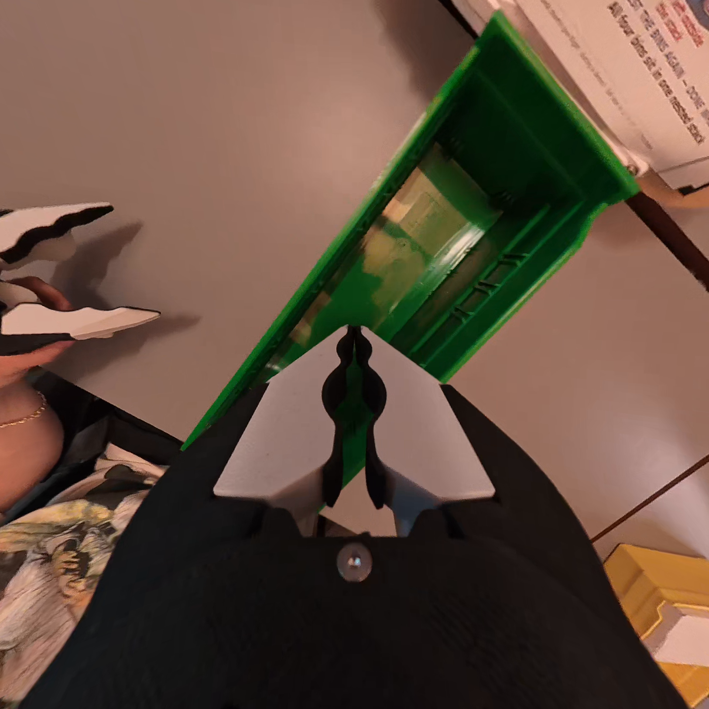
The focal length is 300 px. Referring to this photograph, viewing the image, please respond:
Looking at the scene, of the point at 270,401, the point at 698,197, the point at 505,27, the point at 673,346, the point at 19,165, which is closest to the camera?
the point at 270,401

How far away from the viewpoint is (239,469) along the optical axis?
6.9cm

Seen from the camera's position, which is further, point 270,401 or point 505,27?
point 505,27

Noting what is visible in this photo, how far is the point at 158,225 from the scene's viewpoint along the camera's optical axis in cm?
33.4

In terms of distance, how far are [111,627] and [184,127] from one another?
0.398 metres

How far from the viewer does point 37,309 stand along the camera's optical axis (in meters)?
0.238

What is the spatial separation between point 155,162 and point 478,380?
1.497 feet

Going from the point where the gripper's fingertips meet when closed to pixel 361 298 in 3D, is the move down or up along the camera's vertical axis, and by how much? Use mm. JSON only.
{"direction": "up", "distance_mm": 38}

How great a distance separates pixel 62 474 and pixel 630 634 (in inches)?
29.43

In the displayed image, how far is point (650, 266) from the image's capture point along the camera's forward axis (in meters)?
0.354

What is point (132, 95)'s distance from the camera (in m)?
0.293

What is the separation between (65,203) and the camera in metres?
0.325

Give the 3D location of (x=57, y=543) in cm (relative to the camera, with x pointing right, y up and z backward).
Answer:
(-38.2, -24.3, -38.2)

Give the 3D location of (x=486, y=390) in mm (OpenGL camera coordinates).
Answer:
(183, -50, -411)

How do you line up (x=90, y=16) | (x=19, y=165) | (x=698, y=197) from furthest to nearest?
(x=19, y=165) > (x=90, y=16) > (x=698, y=197)

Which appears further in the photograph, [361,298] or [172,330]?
[172,330]

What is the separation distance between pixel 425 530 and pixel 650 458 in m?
0.604

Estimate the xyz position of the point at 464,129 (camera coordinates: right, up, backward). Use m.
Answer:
(0.071, 0.147, -0.193)

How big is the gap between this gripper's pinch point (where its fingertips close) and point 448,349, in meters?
0.074

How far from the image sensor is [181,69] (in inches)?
11.28

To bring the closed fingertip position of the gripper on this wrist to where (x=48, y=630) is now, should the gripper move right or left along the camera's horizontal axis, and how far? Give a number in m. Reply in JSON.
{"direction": "left", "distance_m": 0.335}

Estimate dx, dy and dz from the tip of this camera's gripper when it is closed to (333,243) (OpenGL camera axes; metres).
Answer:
(-0.011, 0.042, 0.001)

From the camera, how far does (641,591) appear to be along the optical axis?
1.551ft

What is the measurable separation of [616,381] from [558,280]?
0.574 feet

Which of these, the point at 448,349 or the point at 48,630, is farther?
the point at 48,630

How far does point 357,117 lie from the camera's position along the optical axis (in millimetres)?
301

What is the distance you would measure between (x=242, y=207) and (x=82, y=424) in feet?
1.587
